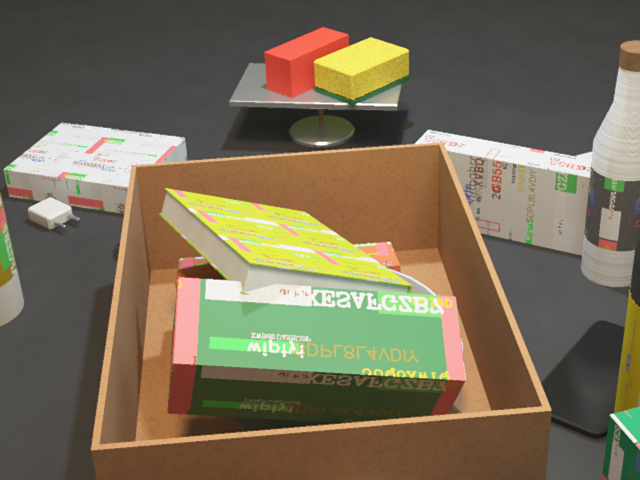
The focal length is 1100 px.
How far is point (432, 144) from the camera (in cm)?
105.7
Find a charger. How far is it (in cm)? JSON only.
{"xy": [51, 214], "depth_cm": 118.2}
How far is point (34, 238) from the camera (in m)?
1.17
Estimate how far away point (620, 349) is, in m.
0.95
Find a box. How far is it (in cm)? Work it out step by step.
Position in the image: (521, 190)
Edge pixels: (492, 235), (508, 145)
Apparent span = √((508 - 492)² + (235 - 145)²) = 91 px
Physical span ≈ 9.5 cm
Distance = focal length × physical span / apparent span = 1100 × 9.5 / 91 = 114.8 cm
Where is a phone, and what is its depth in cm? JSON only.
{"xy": [587, 381], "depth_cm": 91.9}
